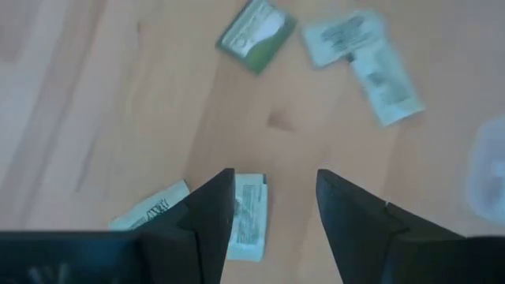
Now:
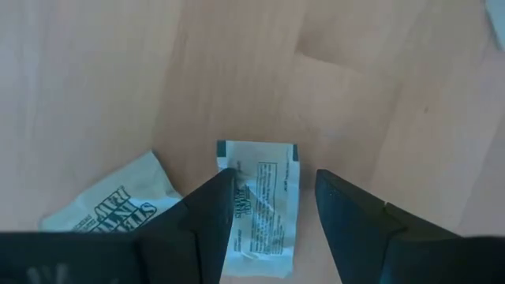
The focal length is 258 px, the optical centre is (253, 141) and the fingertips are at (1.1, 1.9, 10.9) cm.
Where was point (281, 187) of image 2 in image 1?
[256, 200]
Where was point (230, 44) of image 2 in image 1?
[231, 119]
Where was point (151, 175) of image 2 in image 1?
[181, 193]
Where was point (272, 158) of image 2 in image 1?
[251, 182]
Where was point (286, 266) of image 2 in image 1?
[259, 253]
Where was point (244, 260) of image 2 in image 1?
[233, 249]
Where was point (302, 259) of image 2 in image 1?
[269, 249]
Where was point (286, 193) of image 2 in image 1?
[259, 204]
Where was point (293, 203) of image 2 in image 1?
[264, 210]
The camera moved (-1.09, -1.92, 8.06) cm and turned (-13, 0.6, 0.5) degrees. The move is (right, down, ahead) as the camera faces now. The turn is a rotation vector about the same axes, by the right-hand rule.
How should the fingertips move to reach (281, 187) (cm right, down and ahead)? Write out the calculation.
In image 1: (256, 200)
Lens distortion: small
Without the rotation = (256, 200) rotated by (13, -0.6, -0.5) degrees = (253, 140)
Disparity in y = 140 - 187 = -47 px
Pixels from centre = 140 - 141 = -1 px
Depth = (focal length · move down - pixels from centre · move ahead) / disparity = (258 · (-1.92) - (-1) · 8.06) / (-47) = (-495.36 - (-8.06)) / (-47) = -487.3 / (-47) = 10.4 cm
Right of the camera = (x - centre x) · depth / focal length = (281 - 253) · 10.4 / 258 = 1.1 cm
Down from the camera = (y - centre y) · depth / focal length = (187 - 141) · 10.4 / 258 = 1.9 cm
Offset = (right, down, depth) - fingertips = (1.1, 1.9, 10.4) - (1.1, 1.9, 10.9) = (0.0, 0.0, -0.5) cm
Would the fingertips close on that exact spot? yes
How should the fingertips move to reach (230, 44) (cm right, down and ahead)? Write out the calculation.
In image 1: (231, 119)
Lens distortion: small, but there's too little parallax to triangulate reliably
Depth by eye ≈ 10.2 cm
Right of the camera = (x - centre x) · depth / focal length = (230 - 253) · 10.2 / 258 = -0.9 cm
Down from the camera = (y - centre y) · depth / focal length = (44 - 141) · 10.2 / 258 = -3.8 cm
Offset = (right, down, depth) - fingertips = (-0.9, -3.8, 10.2) - (1.1, 1.9, 10.9) = (-2.0, -5.7, -0.7) cm
Would the fingertips close on that exact spot? no
